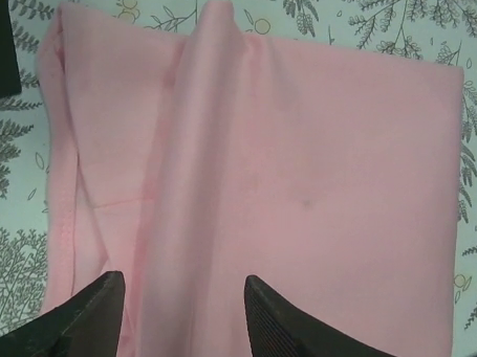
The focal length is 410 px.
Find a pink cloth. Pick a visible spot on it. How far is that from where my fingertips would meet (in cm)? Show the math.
Where the fingertips would meet: pixel (180, 282), depth ≈ 14.9 cm
Pink cloth: pixel (221, 155), depth ≈ 19.9 cm
Ahead = object depth - fingertip depth = 19.9 - 14.9 = 5.0 cm
Right of the fingertips ≈ 1.9 cm
Down from the fingertips ≈ -5.5 cm
Distance = sqrt(ahead^2 + right^2 + down^2) = sqrt(5.0^2 + 1.9^2 + (-5.5)^2) = 7.7 cm
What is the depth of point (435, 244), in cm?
21.5
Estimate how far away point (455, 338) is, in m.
0.236
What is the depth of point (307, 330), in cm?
9.2
